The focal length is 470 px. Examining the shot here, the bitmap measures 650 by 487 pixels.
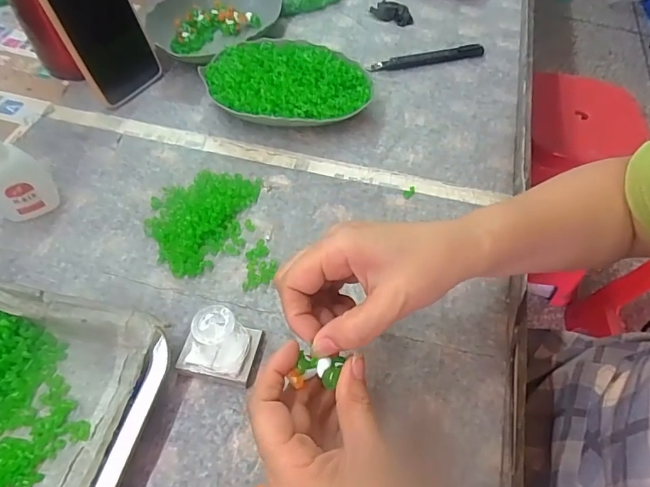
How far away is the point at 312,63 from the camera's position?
47.7cm

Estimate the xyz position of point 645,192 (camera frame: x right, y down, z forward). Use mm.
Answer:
(214, -34, 302)

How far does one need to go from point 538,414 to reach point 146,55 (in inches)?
20.58

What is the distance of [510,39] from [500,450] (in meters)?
0.49

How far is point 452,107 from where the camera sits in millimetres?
493

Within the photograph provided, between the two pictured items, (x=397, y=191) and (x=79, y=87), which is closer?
(x=397, y=191)

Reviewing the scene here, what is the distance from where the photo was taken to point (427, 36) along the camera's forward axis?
22.26 inches

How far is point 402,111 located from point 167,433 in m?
0.37

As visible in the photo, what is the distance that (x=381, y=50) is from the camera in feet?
1.80

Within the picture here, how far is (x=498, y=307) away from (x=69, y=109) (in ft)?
1.47

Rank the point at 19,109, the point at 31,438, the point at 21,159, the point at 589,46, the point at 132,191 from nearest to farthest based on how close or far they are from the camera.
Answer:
1. the point at 31,438
2. the point at 21,159
3. the point at 132,191
4. the point at 19,109
5. the point at 589,46

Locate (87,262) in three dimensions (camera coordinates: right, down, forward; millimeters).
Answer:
(-186, 15, 376)

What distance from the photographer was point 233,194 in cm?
41.1

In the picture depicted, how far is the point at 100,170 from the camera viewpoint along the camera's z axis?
0.43 meters

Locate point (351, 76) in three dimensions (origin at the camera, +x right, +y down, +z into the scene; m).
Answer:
(0.027, -0.171, 0.475)

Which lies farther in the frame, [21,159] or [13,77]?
[13,77]

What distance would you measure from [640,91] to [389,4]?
4.984 ft

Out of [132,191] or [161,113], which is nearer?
[132,191]

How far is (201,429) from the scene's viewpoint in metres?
0.31

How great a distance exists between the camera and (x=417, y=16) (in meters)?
0.59

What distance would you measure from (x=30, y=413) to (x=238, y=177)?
23.5 centimetres

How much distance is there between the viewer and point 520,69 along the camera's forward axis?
0.54 metres

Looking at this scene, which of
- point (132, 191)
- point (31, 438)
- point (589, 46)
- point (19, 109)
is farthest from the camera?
point (589, 46)
